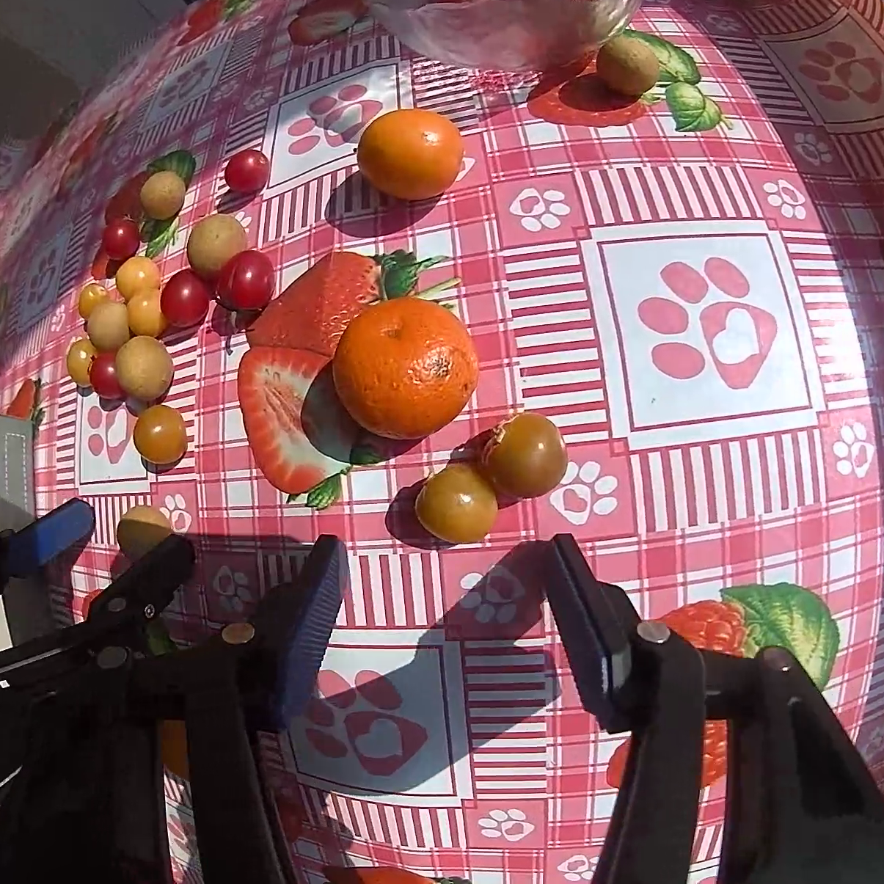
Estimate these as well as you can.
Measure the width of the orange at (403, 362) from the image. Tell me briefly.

roughly 4 centimetres

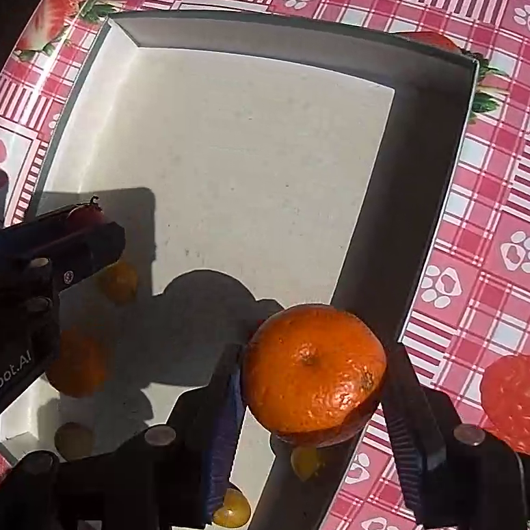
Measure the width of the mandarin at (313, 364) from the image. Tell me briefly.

roughly 4 centimetres

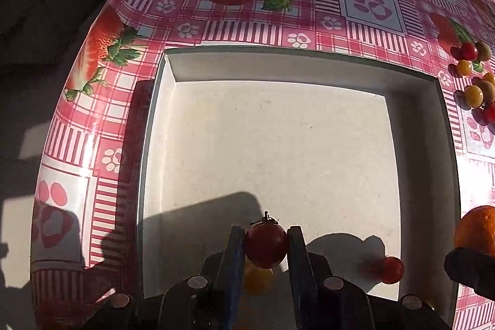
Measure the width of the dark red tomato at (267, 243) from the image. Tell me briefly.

roughly 2 centimetres

